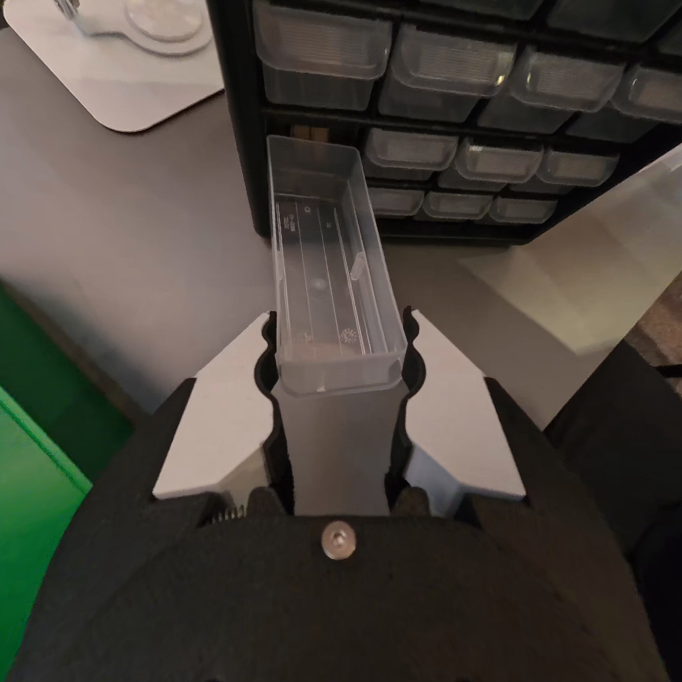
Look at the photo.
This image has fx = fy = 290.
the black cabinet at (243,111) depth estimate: 14.5 centimetres
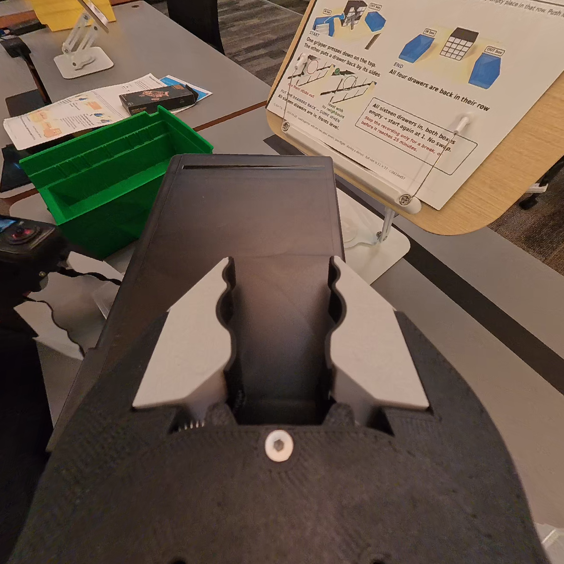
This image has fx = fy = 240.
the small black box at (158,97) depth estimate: 65.3 centimetres
